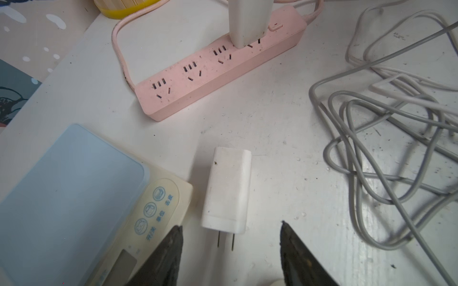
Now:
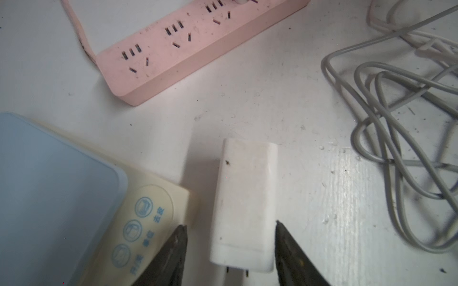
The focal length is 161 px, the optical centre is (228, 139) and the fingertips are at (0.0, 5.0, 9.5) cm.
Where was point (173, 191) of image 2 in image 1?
[180, 184]
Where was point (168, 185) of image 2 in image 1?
[177, 180]
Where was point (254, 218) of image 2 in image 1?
[231, 199]
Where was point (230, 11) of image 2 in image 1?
[231, 54]
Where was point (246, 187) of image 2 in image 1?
[226, 179]
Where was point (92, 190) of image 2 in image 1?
[126, 178]
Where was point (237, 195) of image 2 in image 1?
[220, 183]
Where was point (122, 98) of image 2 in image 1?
[150, 115]
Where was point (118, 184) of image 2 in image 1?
[143, 175]
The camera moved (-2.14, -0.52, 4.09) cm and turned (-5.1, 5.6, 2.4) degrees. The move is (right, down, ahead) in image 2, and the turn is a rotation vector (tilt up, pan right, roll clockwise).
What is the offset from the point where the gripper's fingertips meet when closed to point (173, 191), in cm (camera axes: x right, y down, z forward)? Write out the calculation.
Same point in image 1: (180, 184)
Lens distortion: small
Corrected for the turn = (180, 184) rotated by (5.1, -5.6, -2.4) degrees = (165, 172)
Shift in y = 172 - 191 = -19 px
Pixels from centre = 172 - 139 = 33 px
Depth = (focal length · move down - pixels from centre · move ahead) / shift = (161 · (-0.52) - 33 · 4.09) / (-19) = (-83.72 - 134.97) / (-19) = -218.69 / (-19) = 11.5 cm
Right of the camera ≈ -3.9 cm
Down from the camera ≈ 3.5 cm
Offset = (right, down, depth) - fingertips = (-3.9, 3.5, 11.5) - (0.0, 5.0, 9.5) = (-3.9, -1.5, 2.0) cm
Between the fingers? no
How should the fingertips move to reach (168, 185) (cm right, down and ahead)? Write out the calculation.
Same point in image 1: (177, 180)
Lens distortion: small, but non-square pixels can throw off triangulation
Depth ≈ 11.5 cm
Right of the camera ≈ -4.2 cm
Down from the camera ≈ 3.1 cm
Offset = (right, down, depth) - fingertips = (-4.2, 3.1, 11.5) - (0.0, 5.0, 9.5) = (-4.2, -1.9, 2.0) cm
Between the fingers? no
